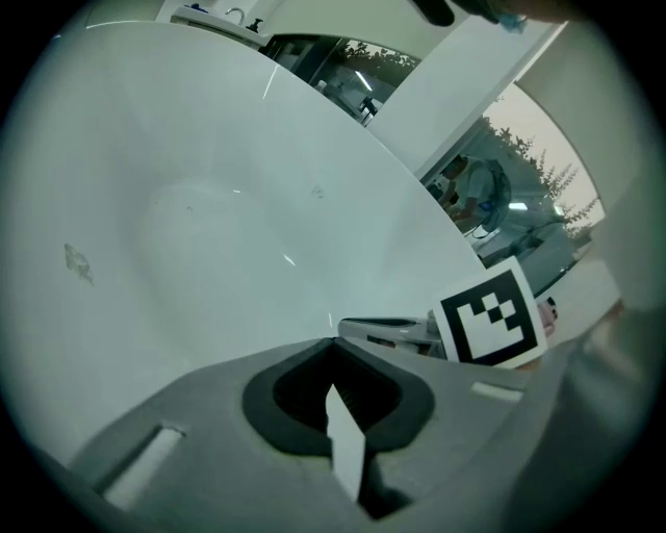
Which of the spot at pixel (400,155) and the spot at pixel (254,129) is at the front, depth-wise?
The spot at pixel (400,155).
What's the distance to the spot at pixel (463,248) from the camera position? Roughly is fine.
29cm.
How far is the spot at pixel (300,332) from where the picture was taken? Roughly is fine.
42cm.
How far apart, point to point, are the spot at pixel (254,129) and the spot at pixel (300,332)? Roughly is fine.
72cm.
